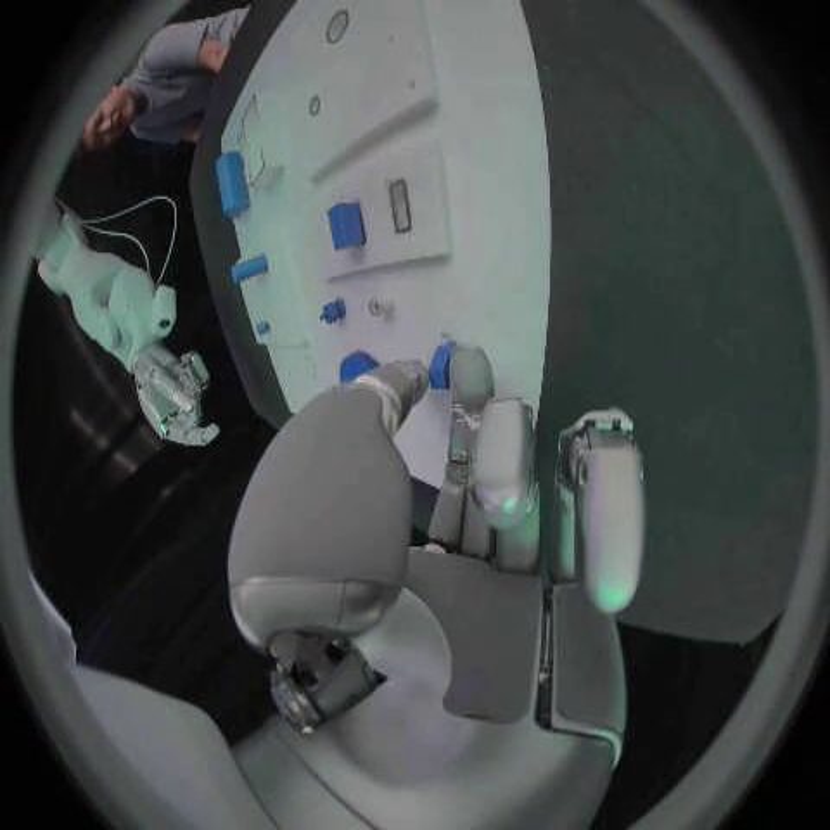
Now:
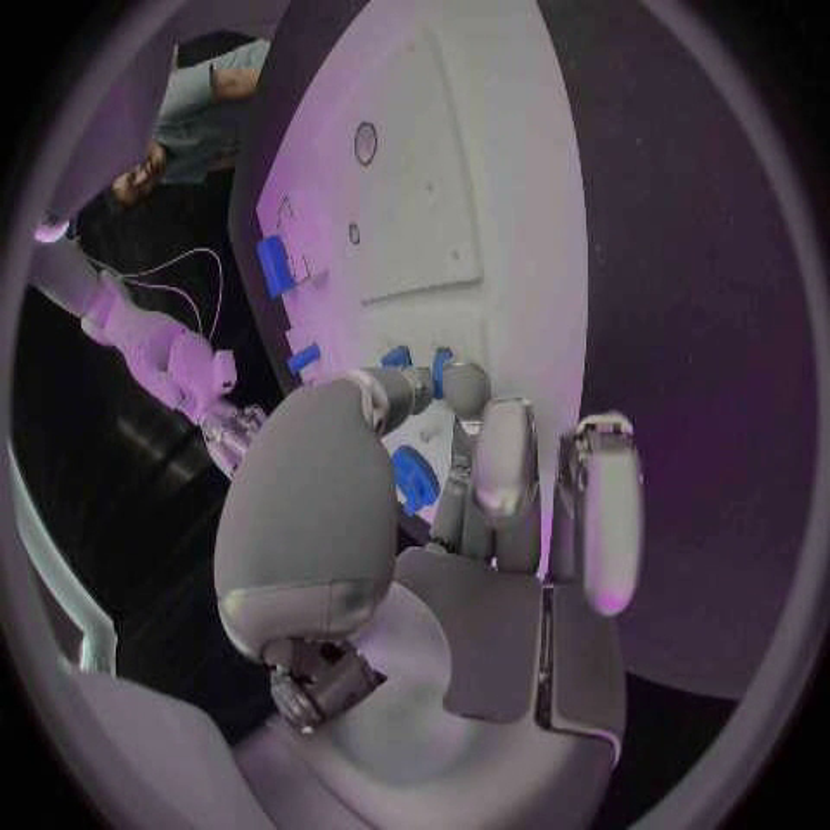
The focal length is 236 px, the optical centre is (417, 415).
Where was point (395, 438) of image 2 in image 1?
[340, 345]
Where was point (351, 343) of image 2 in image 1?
[299, 231]
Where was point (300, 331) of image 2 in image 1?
[248, 250]
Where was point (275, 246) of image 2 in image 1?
[234, 160]
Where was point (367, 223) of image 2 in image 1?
[328, 90]
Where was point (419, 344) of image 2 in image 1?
[369, 192]
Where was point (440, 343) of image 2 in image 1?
[391, 180]
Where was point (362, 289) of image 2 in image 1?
[315, 157]
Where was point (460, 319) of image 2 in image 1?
[414, 147]
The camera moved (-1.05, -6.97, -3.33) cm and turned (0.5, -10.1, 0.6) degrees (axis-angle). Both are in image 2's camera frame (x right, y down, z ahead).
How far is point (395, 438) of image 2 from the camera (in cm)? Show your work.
Match in image 1: (340, 345)
Lens distortion: too large to triangulate
Depth ≈ 25.3 cm
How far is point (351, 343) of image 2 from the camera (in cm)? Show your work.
Match in image 1: (299, 231)
Lens distortion: too large to triangulate
Depth ≈ 21.4 cm
